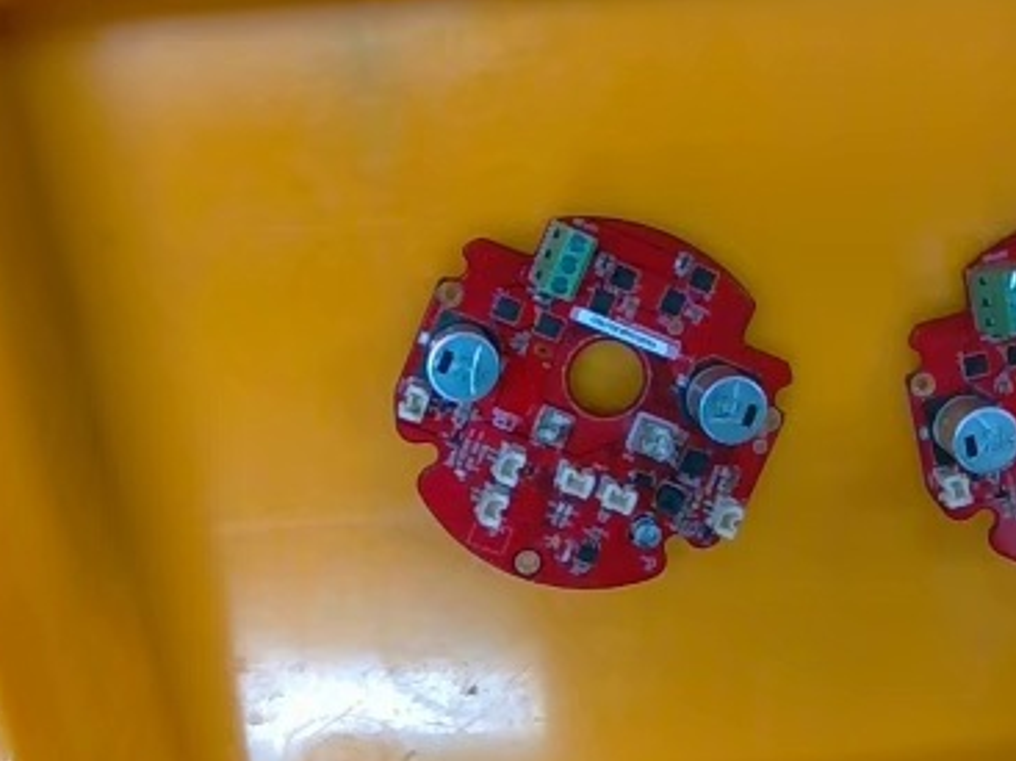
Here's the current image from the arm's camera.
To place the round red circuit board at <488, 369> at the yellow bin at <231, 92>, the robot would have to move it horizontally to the left in the image.
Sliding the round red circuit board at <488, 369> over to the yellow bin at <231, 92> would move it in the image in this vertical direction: up.
